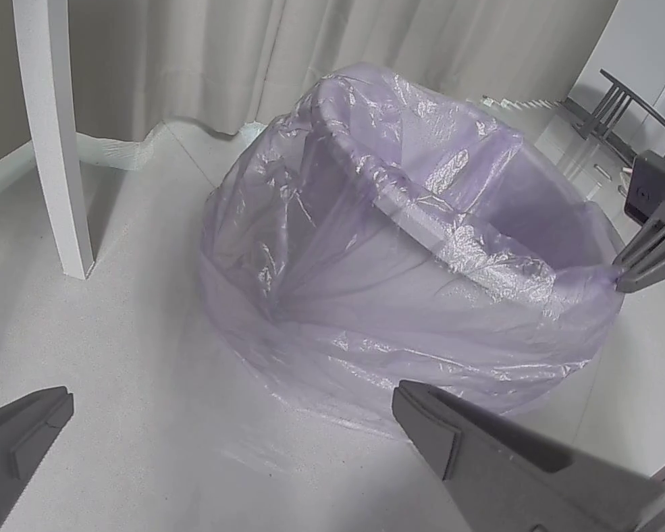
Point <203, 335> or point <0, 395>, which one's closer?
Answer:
point <0, 395>
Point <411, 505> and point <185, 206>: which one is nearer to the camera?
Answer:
point <411, 505>
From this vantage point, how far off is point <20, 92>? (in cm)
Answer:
29.0
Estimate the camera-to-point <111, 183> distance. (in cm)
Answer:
39.9
